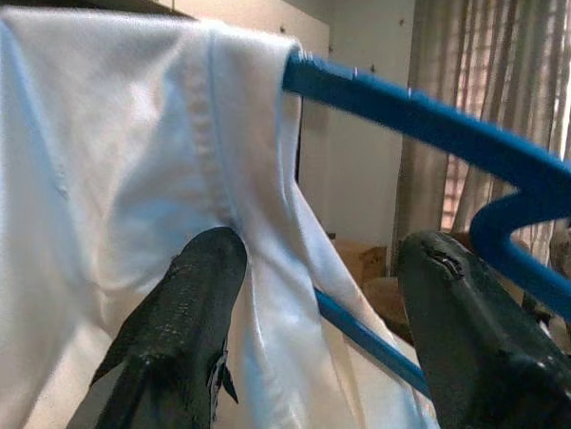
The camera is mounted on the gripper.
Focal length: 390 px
| point (125, 123) distance to camera | 9.9 centimetres. |
| viewer distance to point (279, 240) | 10.3 centimetres. |
| distance from camera to point (286, 389) | 11.5 centimetres. |
| real distance point (125, 123) to point (279, 240) | 5.0 centimetres. |
| point (386, 397) z-depth | 12.3 centimetres. |
| range point (295, 268) to point (386, 397) | 5.6 centimetres. |
| depth order point (203, 419) vs point (295, 268) - farther | Point (295, 268). |
| depth of point (217, 349) | 6.9 centimetres. |
